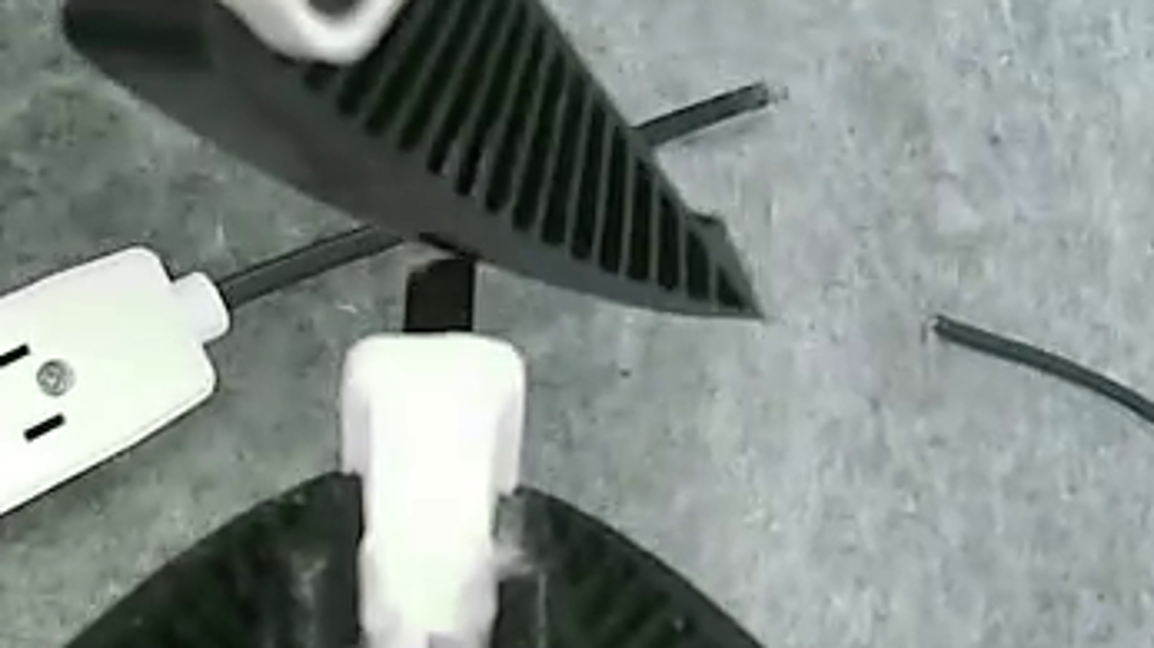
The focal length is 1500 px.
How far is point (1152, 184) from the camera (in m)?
0.386
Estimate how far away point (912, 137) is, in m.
0.348
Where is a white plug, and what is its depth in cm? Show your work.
Pixel: (41, 383)
Endpoints: (10, 297), (95, 466)
Apparent size = sqrt((95 - 10)^2 + (466 - 297)^2) = 189 px
Actual size ≈ 2.9 cm
Depth = focal length * actual size / apparent size = 1500 * 2.9 / 189 = 23.0 cm
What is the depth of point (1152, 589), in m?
0.371
